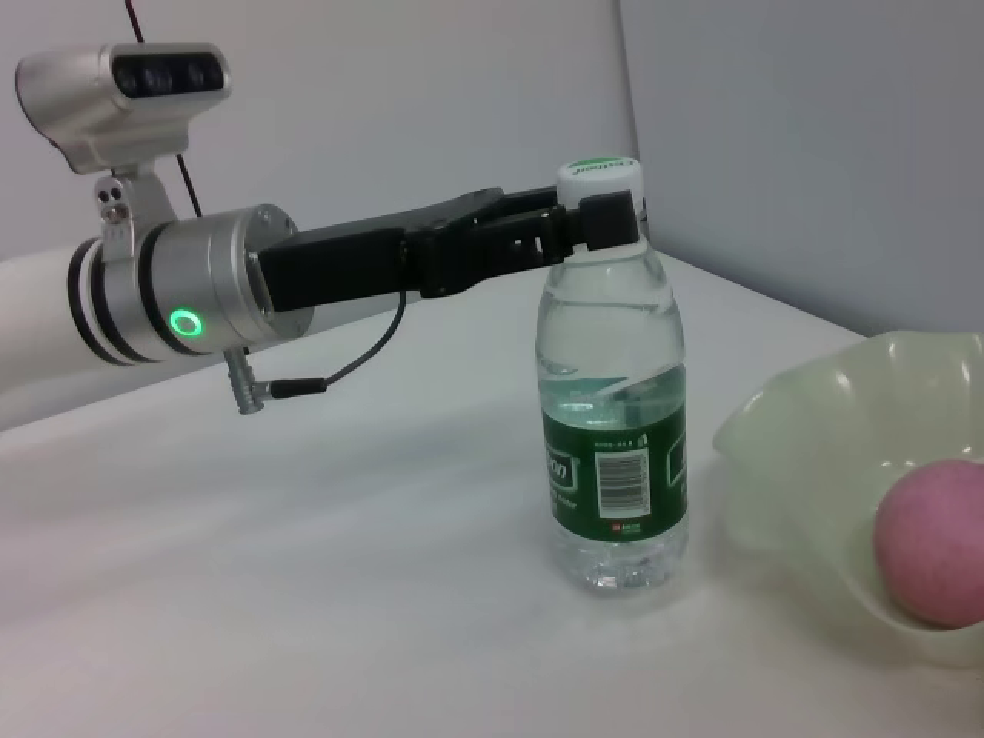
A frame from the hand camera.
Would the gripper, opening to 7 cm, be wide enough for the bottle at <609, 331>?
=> Yep.
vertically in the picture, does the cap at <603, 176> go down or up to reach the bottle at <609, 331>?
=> Down.
